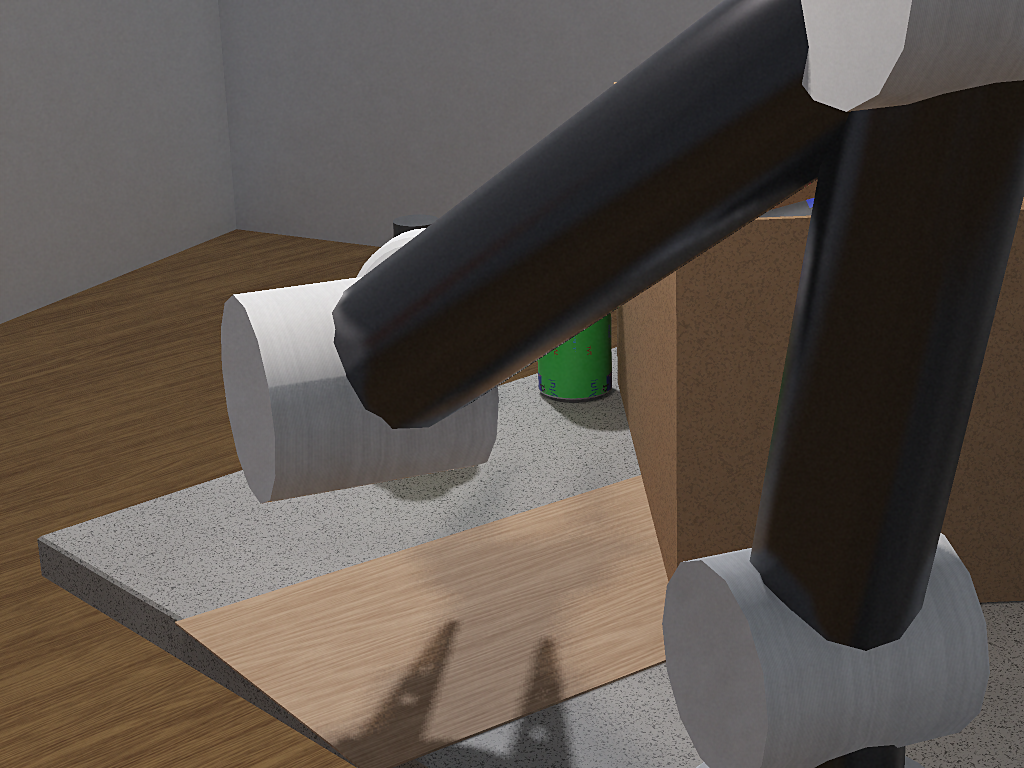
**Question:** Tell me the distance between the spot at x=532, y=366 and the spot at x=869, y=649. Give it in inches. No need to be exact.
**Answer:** 130 inches

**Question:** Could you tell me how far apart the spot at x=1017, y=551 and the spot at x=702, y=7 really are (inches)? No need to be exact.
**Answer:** 135 inches

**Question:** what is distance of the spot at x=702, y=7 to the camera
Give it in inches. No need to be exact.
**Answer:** 170 inches

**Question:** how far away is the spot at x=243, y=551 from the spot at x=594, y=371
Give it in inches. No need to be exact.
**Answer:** 13 inches

